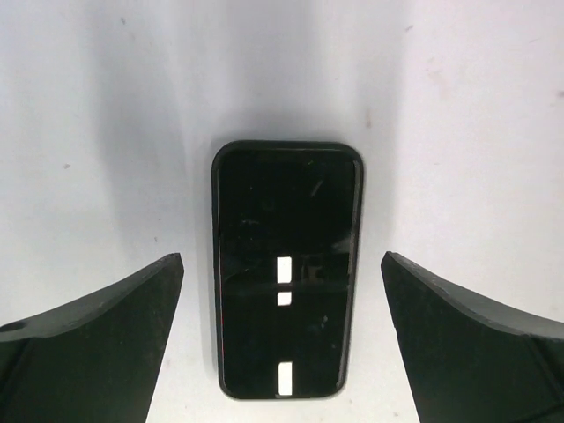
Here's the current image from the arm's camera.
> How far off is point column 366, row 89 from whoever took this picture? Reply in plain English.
Its depth is about 0.172 meters.
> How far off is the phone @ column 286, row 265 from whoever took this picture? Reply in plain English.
Its depth is about 0.183 meters.
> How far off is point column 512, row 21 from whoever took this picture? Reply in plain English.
Its depth is about 0.169 meters.
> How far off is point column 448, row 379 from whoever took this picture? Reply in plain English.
Its depth is about 0.090 meters.
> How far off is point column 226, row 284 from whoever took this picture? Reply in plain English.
Its depth is about 0.183 meters.
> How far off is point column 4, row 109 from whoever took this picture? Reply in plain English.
Its depth is about 0.161 meters.
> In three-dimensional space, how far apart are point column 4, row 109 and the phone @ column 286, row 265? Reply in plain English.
roughly 0.156 meters
